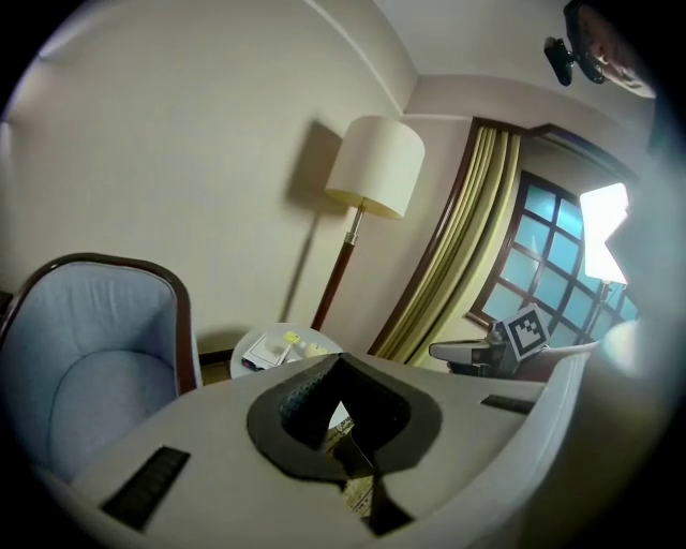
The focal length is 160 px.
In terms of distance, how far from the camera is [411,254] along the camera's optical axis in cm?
92.2

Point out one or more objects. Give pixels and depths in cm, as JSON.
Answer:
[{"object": "table", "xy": [245, 344], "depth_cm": 52.9}]

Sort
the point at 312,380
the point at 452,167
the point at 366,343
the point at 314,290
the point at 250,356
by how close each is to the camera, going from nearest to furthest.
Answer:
the point at 312,380 → the point at 250,356 → the point at 452,167 → the point at 366,343 → the point at 314,290

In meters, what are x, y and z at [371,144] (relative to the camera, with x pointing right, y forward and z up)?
(0.133, 0.539, 0.514)

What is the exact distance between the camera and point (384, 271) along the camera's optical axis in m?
1.033

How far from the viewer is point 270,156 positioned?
0.582 m

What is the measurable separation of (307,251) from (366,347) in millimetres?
784

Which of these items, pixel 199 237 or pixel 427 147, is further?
pixel 427 147

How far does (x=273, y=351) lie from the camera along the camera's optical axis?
55.4cm

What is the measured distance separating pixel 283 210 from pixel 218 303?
60.4cm

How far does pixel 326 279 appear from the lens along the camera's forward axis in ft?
4.223

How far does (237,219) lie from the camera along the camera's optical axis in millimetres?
628

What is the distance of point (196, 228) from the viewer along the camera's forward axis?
0.521 m

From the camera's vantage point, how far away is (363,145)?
55.2 cm

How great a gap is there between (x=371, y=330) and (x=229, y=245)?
0.988 metres

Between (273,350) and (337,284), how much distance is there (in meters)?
0.462

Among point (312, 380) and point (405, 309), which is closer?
point (312, 380)

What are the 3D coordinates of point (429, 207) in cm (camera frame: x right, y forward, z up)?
(54.4, 85.2, 39.0)
